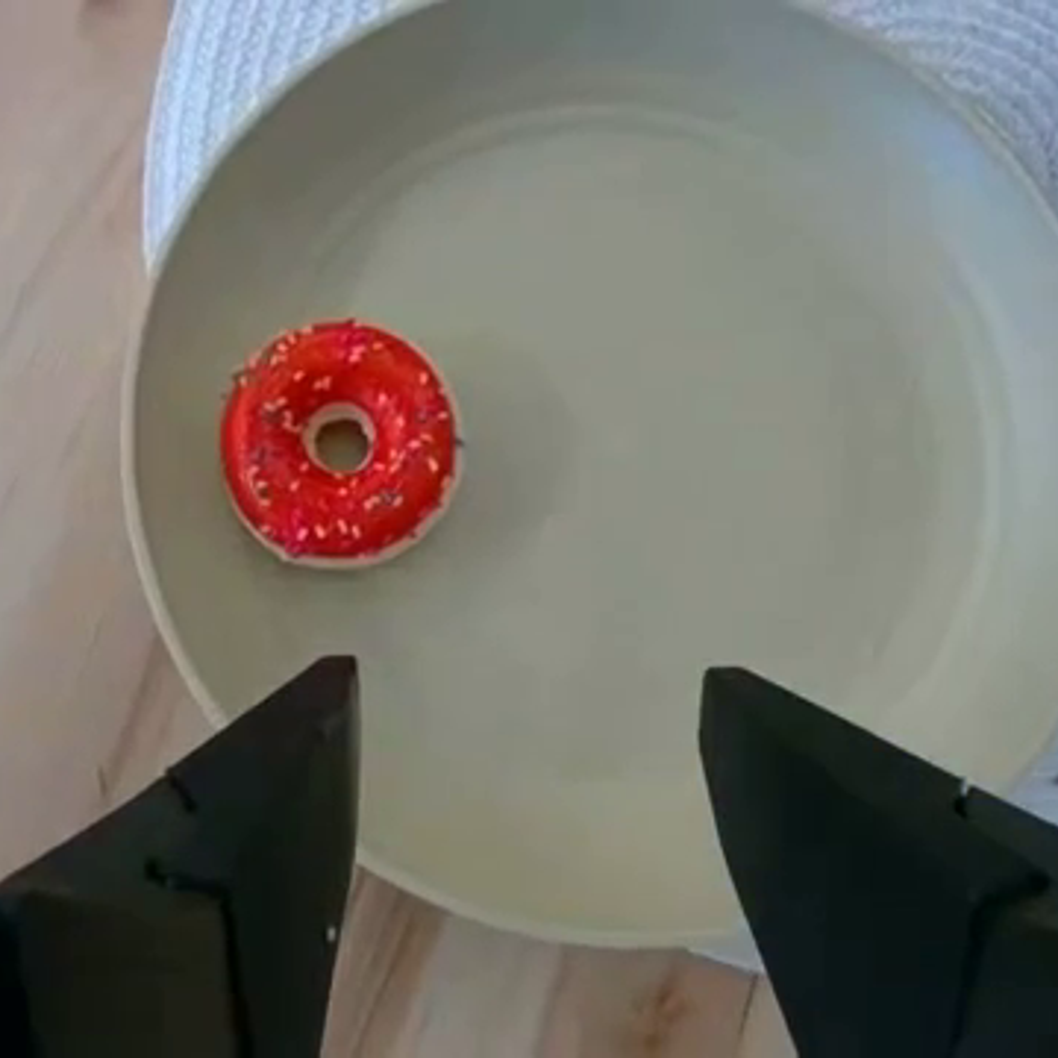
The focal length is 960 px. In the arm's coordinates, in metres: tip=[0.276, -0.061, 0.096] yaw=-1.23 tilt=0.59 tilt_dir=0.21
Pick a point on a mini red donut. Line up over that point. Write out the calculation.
Mini red donut: pixel (342, 371)
Going straight down, the gripper lands at: (476, 733)
Offset right in the image ≈ -0.028 m
Offset up in the image ≈ 0.068 m
Image right, in the arm's axes = (cos(yaw), sin(yaw)) = (cos(-1.23), sin(-1.23)) = (0.334, -0.942)
Image up, in the arm's axes = (-sin(yaw), cos(yaw)) = (0.942, 0.334)
Move = offset right · image right + offset up · image up = -0.028 · (0.334, -0.942) + 0.068 · (0.942, 0.334) = (0.055, 0.049) m
New position = tip + move = (0.276, -0.061) + (0.055, 0.049) = (0.331, -0.012) m
Length of the move = √(0.055² + 0.049²) = 0.074 m
Lined up to begin with (within 0.02 m)? 0.074 ≥ 0.02, so no
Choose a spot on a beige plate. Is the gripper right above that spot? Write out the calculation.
Beige plate: pixel (706, 248)
Going straight down, the gripper lands at: (476, 733)
Offset right in the image ≈ 0.053 m
Offset up in the image ≈ 0.107 m
Image right, in the arm's axes = (cos(yaw), sin(yaw)) = (cos(-1.23), sin(-1.23)) = (0.334, -0.942)
Image up, in the arm's axes = (-sin(yaw), cos(yaw)) = (0.942, 0.334)
Move = offset right · image right + offset up · image up = 0.053 · (0.334, -0.942) + 0.107 · (0.942, 0.334) = (0.118, -0.014) m
New position = tip + move = (0.276, -0.061) + (0.118, -0.014) = (0.394, -0.075) m
Length of the move = √(0.118² + (-0.014)²) = 0.119 m
Lined up (within 0.02 m)? 0.119 ≥ 0.02, so no
